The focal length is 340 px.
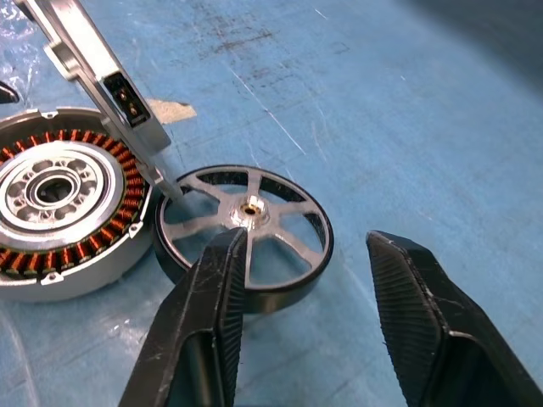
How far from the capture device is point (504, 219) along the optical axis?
0.212 metres

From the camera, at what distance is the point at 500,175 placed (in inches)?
9.14

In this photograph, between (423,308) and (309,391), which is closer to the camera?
(423,308)

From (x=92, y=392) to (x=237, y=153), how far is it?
14.3 cm

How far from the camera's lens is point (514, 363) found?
0.188 ft

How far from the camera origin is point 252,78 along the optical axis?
0.841ft

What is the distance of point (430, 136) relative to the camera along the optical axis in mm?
246

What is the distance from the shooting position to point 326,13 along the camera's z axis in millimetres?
327

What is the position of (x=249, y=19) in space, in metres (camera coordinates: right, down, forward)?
(-0.017, -0.174, 0.306)

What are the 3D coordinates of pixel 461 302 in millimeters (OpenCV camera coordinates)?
(38, 19, 66)

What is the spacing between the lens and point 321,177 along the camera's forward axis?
0.693ft

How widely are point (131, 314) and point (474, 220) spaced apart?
0.668 feet

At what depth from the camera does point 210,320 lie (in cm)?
6.1

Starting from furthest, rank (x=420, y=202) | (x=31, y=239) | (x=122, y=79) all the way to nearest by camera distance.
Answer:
(x=420, y=202) → (x=31, y=239) → (x=122, y=79)

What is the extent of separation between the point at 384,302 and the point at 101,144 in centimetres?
15.6

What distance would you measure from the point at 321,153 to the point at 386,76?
11.4 centimetres

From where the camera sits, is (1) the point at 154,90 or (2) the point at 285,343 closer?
(2) the point at 285,343

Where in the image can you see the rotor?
(245, 224)
